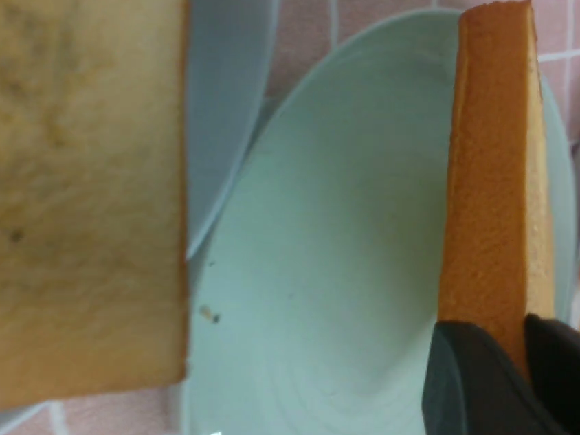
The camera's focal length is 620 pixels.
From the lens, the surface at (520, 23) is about 0.158 m away.
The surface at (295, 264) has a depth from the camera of 0.174 m.
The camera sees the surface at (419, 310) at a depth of 0.225 m.
